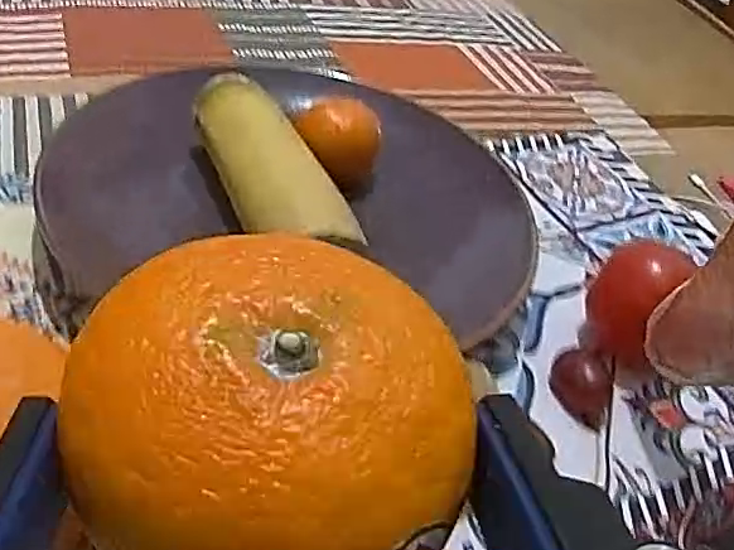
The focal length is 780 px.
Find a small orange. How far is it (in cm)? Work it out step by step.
Position in the image: (336, 130)
Edges: (318, 100), (372, 169)
Size in the image = √((372 - 318)² + (169 - 100)²) = 88 px
True size ≈ 3.7 cm
Distance from the camera = focal length × true size / size in the image = 780 × 3.7 / 88 = 32.8 cm
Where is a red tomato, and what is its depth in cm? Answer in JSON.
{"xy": [645, 271], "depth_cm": 26.2}
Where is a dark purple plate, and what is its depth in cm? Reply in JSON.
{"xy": [126, 187], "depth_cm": 30.2}
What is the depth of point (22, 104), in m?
0.709
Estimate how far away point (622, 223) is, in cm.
36.1
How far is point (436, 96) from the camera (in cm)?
84.9
